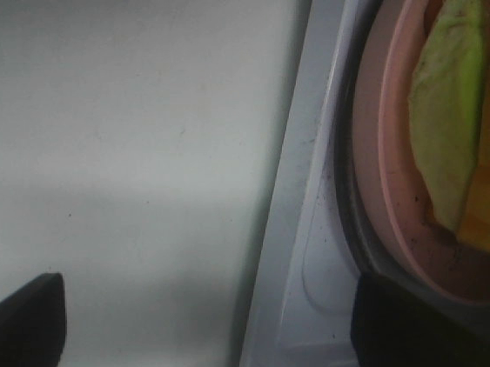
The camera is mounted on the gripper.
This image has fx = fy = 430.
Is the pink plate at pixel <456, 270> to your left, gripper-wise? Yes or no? no
